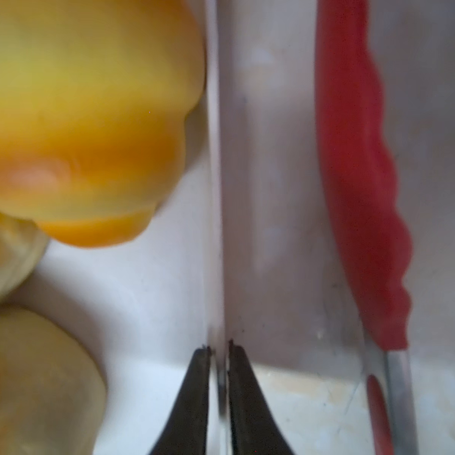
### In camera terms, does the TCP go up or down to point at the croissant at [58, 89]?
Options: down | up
up

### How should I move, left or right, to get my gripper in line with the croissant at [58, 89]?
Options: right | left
left

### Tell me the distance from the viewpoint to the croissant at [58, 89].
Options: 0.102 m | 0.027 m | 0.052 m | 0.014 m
0.052 m

